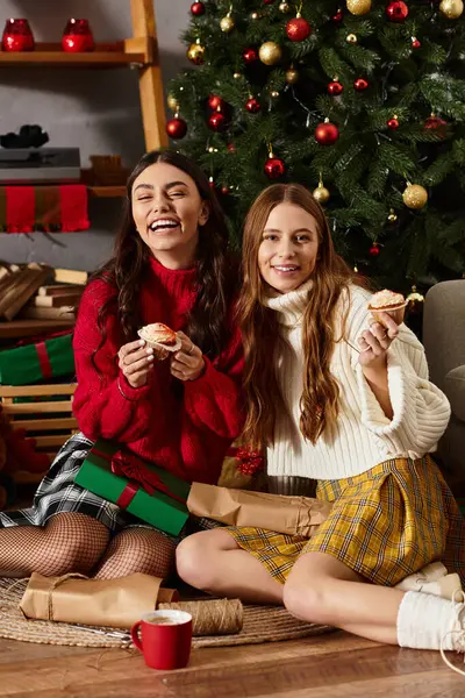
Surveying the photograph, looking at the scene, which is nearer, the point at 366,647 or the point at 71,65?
the point at 366,647

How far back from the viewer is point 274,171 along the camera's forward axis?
3.27 metres

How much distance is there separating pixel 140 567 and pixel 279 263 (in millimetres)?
759

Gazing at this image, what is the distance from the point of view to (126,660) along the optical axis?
2070 millimetres

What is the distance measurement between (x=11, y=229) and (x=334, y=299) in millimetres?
1440

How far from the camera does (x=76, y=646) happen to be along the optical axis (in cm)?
214

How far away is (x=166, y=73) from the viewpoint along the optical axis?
405cm

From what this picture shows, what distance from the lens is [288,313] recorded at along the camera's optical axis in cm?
247

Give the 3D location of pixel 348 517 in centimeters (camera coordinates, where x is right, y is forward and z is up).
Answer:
(25, 224, -36)

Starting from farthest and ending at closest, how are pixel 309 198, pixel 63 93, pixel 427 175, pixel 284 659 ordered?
pixel 63 93, pixel 427 175, pixel 309 198, pixel 284 659

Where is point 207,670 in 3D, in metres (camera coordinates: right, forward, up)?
(-0.05, 2.02, -0.61)

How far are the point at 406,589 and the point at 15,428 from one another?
1.64 meters

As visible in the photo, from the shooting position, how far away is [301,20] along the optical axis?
319cm

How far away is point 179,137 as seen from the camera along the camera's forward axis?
3572mm

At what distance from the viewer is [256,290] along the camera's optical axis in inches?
97.1

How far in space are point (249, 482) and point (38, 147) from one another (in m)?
1.52

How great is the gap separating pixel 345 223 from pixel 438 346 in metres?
0.48

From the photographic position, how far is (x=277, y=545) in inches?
94.1

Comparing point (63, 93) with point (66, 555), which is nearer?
point (66, 555)

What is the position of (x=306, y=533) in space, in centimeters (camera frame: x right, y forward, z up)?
(17, 240, -42)

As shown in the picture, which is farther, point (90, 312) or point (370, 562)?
point (90, 312)

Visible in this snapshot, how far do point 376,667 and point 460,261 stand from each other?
5.79 feet

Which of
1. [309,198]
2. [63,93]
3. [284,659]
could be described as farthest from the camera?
[63,93]
